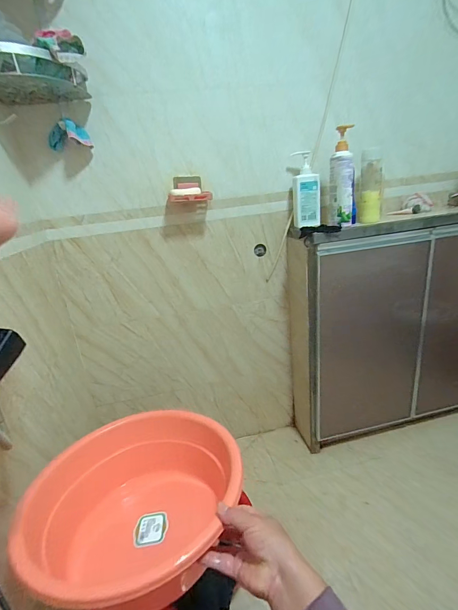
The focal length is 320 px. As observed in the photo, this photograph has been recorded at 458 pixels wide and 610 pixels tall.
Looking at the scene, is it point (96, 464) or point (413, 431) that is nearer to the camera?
point (96, 464)

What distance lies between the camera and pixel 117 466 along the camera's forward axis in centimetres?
60.0

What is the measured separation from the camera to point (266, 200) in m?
1.024

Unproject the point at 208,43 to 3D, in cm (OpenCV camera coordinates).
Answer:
(-5.6, -69.2, 85.0)

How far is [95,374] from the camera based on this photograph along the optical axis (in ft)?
3.550

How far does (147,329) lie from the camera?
1073 mm

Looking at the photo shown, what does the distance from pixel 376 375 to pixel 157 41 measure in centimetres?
144.6

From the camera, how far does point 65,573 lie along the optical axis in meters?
0.489

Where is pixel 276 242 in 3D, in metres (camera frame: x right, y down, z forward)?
(0.159, -0.211, 1.073)

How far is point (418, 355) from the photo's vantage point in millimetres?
1167

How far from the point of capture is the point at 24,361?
679 millimetres

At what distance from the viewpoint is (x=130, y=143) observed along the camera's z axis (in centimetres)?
89.3

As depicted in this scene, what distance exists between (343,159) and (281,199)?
0.729 feet

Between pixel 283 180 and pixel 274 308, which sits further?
pixel 274 308

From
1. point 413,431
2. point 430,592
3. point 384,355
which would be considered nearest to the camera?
point 430,592

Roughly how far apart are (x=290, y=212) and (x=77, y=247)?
2.199ft

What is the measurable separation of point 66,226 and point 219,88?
1.904 ft

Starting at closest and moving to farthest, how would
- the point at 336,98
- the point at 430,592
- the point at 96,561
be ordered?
the point at 96,561 → the point at 430,592 → the point at 336,98

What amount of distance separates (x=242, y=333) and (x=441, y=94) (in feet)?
3.309

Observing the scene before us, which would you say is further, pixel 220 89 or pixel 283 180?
pixel 283 180

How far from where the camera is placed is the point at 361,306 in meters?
1.565

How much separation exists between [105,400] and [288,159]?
3.294 ft

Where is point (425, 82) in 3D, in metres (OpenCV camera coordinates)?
(0.635, -0.719, 1.041)
